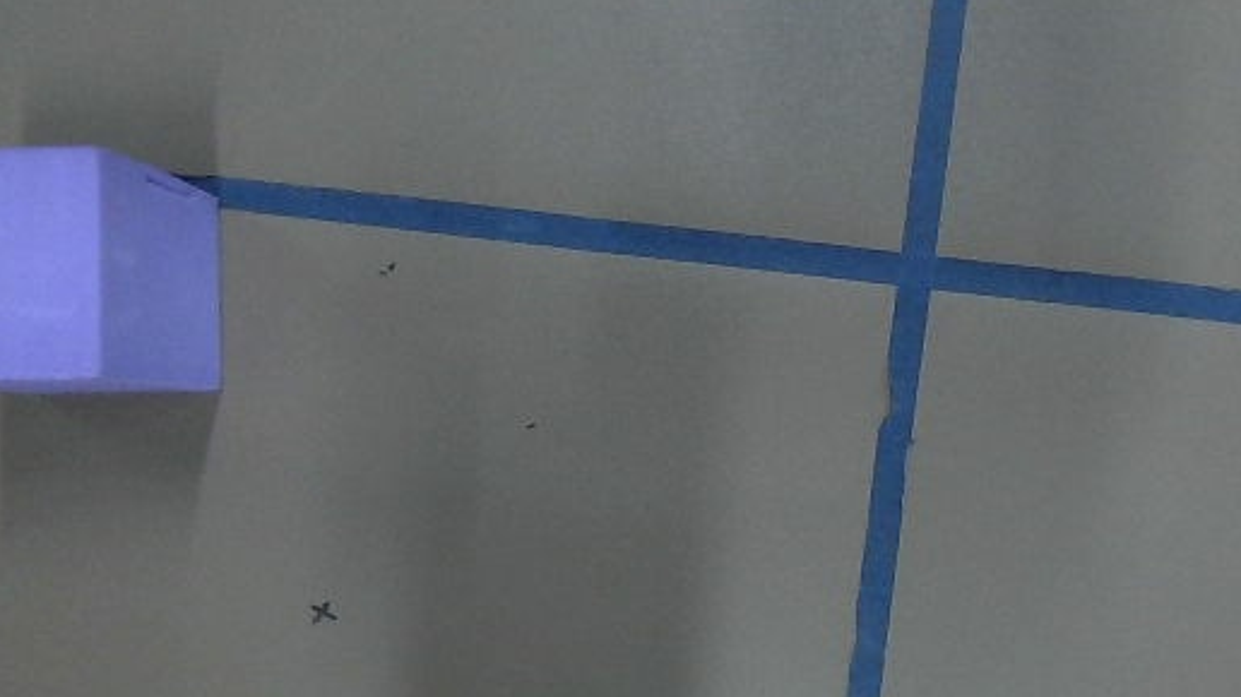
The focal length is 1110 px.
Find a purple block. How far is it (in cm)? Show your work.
Position in the image: (85, 270)
Endpoints: (98, 150), (98, 390)
Size in pixels = 390 − 150 = 240 px
Actual size ≈ 6.1 cm
Distance = focal length × actual size / size in pixels = 1110 × 6.1 / 240 = 28.2 cm
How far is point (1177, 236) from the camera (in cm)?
33.1
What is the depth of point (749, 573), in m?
0.334
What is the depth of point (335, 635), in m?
0.338
